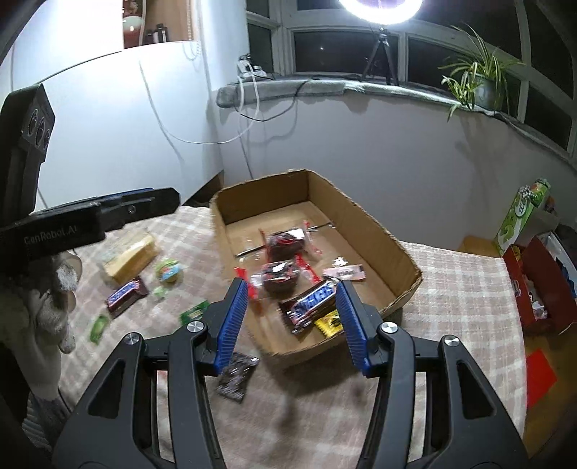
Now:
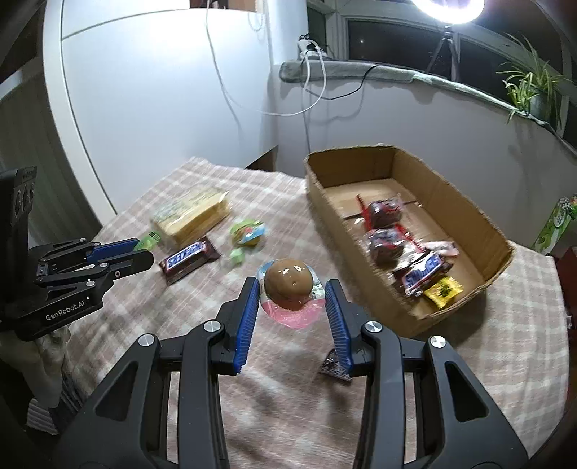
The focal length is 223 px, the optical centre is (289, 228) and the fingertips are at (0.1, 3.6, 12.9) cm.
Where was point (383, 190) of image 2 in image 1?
[295, 216]
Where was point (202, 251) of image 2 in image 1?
[134, 289]
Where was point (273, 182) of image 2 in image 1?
[196, 218]
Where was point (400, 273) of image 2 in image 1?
[288, 305]
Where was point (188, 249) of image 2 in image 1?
[124, 288]
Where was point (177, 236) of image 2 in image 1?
[116, 277]
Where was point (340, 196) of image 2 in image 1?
[250, 228]
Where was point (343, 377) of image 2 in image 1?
[233, 396]
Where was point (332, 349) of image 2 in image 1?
[226, 372]
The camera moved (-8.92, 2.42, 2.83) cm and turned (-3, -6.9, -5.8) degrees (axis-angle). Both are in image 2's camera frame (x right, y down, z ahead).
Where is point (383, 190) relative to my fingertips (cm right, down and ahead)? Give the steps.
Match in image 1: (295, 216)
Lens distortion: too large to triangulate
Depth by eye ≈ 32.1 cm
Right of the camera ≈ 14.5 cm
Down from the camera ≈ -5.9 cm
From the fingertips = (right, down, depth) - fingertips = (14.5, -5.9, 32.1) - (0.1, 3.6, 12.9) = (14.4, -9.5, 19.2) cm
If I closed now, would that point be between the fingertips? no
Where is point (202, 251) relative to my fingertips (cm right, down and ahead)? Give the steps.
Match in image 1: (134, 289)
Lens distortion: too large to triangulate
Depth by eye ≈ 24.2 cm
Right of the camera ≈ -10.1 cm
Down from the camera ≈ 2.7 cm
From the fingertips = (right, down, depth) - fingertips = (-10.1, 2.7, 24.2) - (0.1, 3.6, 12.9) = (-10.2, -0.9, 11.3) cm
If I closed now, would that point be between the fingertips? no
